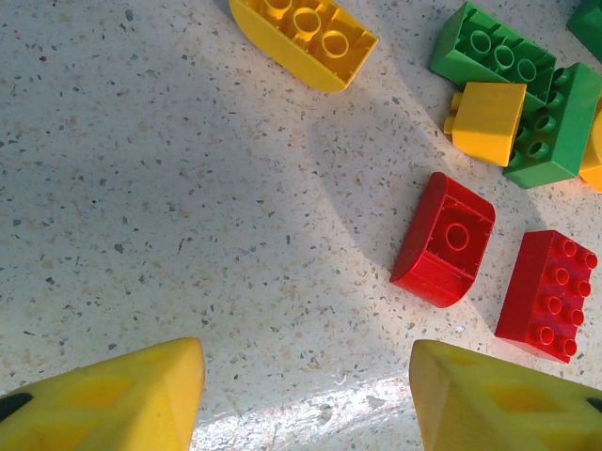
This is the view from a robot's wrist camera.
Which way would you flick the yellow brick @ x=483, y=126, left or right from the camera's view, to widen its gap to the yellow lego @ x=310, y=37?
right
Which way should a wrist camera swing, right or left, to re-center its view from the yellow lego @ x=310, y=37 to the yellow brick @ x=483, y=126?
right
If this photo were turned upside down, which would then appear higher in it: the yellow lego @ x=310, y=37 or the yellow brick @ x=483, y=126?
the yellow brick
